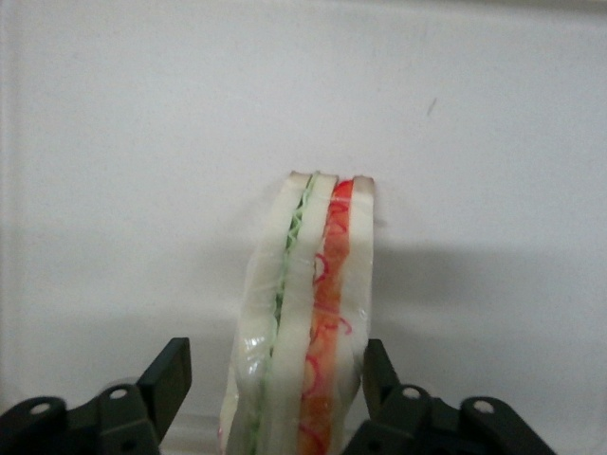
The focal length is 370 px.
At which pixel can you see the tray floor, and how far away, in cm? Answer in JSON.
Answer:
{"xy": [142, 142], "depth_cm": 20.1}

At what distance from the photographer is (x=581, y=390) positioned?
0.21 m

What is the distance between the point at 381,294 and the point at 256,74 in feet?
0.46

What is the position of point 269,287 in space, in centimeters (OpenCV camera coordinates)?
(-1.5, 2.2, 14.9)

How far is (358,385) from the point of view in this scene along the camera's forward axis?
14.0cm

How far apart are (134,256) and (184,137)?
0.07m

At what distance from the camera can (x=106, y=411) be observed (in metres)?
0.10

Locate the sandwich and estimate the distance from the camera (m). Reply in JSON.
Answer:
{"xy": [303, 322], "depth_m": 0.141}

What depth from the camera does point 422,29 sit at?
0.19m

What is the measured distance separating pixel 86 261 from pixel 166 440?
116 millimetres

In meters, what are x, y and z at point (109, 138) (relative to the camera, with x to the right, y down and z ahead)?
(-0.108, -0.051, 0.201)

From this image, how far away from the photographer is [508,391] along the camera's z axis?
214 millimetres

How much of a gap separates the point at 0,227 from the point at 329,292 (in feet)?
0.63

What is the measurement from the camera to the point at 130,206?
0.20 m

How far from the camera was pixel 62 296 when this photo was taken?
21.0cm

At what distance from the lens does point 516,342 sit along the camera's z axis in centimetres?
21.1
